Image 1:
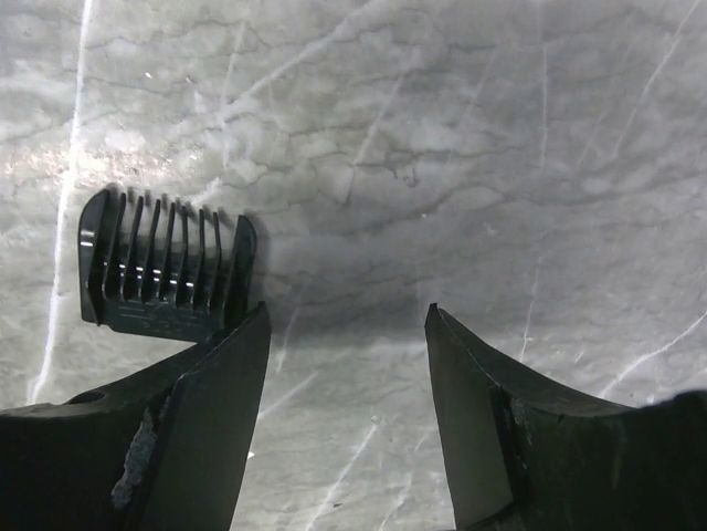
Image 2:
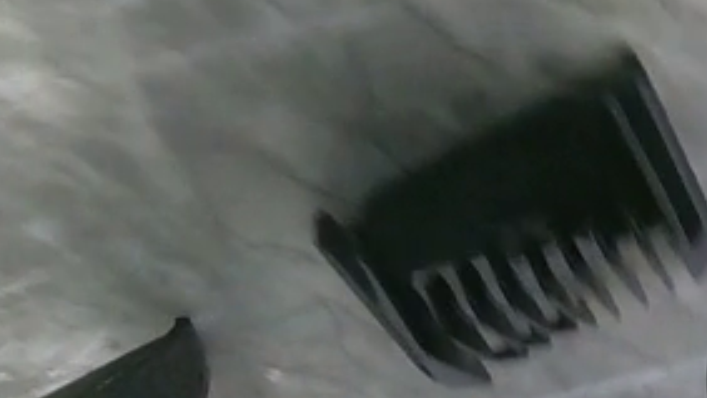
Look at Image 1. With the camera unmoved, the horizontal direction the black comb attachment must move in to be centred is right.
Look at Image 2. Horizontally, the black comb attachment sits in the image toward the right.
